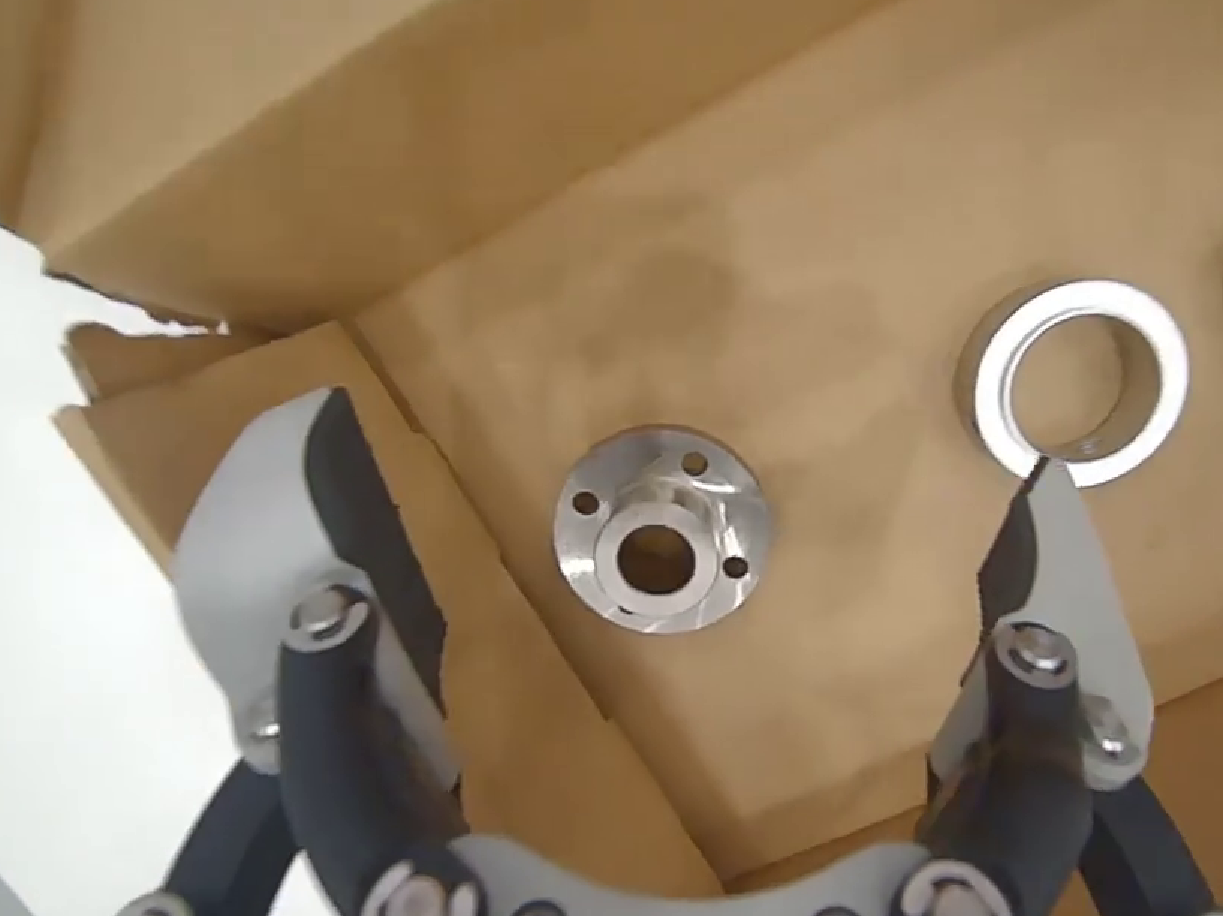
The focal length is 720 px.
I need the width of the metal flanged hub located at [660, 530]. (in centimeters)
Approximately 5.4 centimeters
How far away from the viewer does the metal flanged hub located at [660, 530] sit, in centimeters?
Approximately 18.5 centimeters
